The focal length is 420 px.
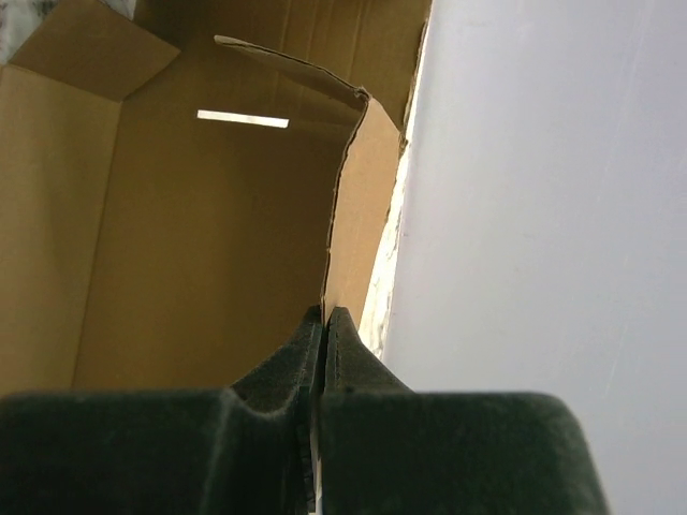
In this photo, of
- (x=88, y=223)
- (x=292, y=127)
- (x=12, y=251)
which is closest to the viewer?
(x=292, y=127)

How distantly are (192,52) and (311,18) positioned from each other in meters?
0.070

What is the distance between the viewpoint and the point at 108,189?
24.7cm

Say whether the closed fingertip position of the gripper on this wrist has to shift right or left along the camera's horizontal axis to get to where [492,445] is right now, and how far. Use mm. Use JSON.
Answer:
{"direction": "right", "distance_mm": 16}

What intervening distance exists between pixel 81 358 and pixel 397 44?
0.251 metres

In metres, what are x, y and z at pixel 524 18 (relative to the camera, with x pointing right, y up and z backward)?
(0.206, 0.281, -0.483)

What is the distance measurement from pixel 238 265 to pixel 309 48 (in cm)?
10.6

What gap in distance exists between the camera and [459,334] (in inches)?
23.65

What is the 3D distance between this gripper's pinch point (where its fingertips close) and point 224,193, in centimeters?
9.7

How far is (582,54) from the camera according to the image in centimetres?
45.7

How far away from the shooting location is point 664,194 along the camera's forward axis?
0.438 meters

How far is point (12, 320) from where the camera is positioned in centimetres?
22.7

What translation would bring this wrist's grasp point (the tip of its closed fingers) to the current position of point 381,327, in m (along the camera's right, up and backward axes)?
(0.058, -0.082, -0.485)

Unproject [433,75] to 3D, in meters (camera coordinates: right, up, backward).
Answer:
(0.114, 0.245, -0.555)

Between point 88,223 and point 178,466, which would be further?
point 88,223

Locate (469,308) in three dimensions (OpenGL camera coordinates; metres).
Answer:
(0.171, -0.067, -0.586)

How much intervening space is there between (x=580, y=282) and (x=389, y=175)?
1.411 ft

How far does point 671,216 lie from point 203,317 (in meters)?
0.478

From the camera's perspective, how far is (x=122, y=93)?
23.6cm

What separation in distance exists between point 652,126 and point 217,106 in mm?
449

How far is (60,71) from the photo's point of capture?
214mm

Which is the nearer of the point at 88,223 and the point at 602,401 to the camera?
the point at 88,223

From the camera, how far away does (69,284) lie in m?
0.246

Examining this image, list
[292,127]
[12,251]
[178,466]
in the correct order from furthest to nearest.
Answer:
[12,251]
[292,127]
[178,466]

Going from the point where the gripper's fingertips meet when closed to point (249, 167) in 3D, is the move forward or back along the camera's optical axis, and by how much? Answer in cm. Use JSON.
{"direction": "forward", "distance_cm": 5.3}

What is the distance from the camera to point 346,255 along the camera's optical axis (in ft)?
0.460
